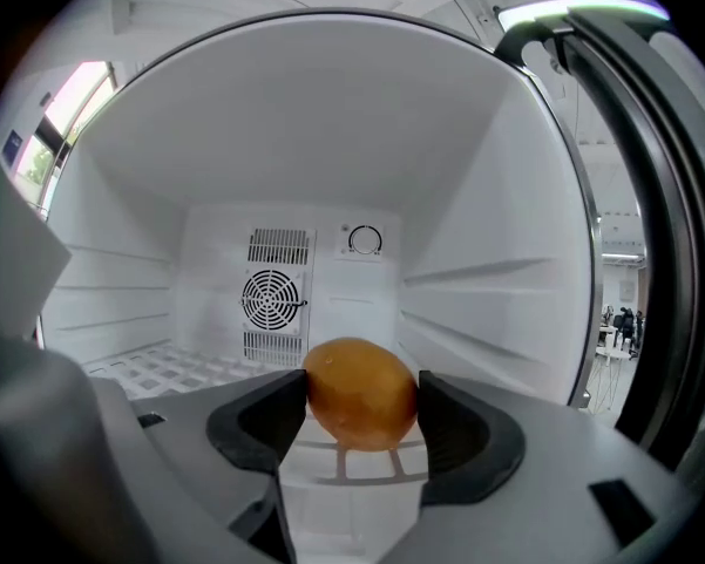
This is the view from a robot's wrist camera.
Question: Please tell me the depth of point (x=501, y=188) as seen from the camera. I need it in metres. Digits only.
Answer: 0.069

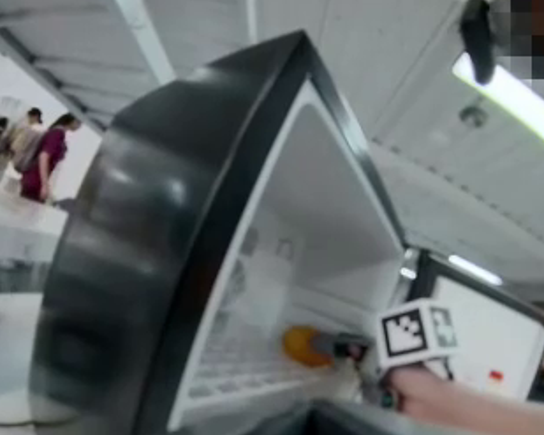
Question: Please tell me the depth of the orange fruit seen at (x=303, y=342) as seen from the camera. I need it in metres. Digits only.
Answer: 0.381

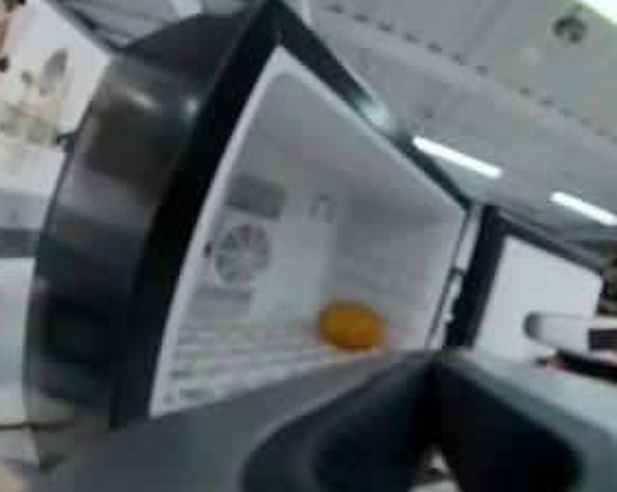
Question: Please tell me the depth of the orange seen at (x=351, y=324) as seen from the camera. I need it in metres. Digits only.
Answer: 0.448

